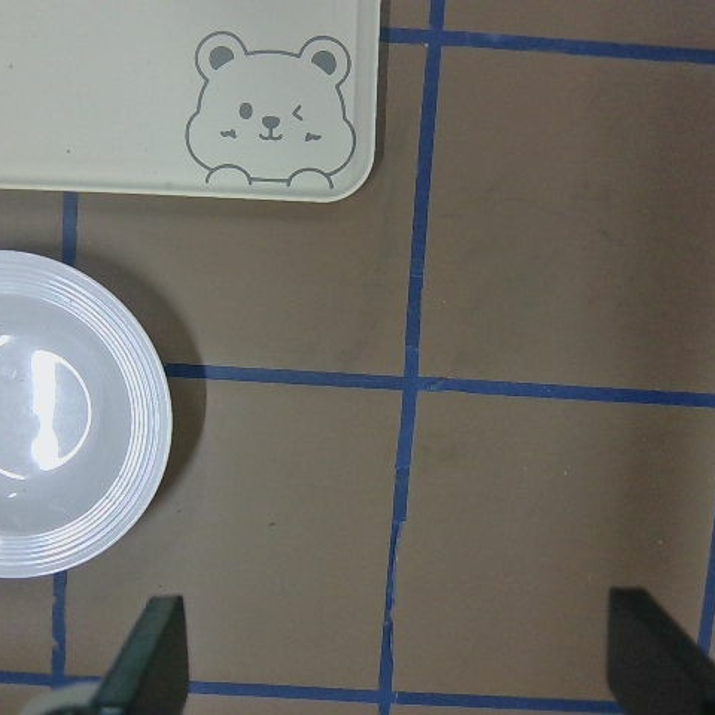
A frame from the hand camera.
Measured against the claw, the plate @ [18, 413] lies left.
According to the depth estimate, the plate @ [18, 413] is 48.9cm from the camera.
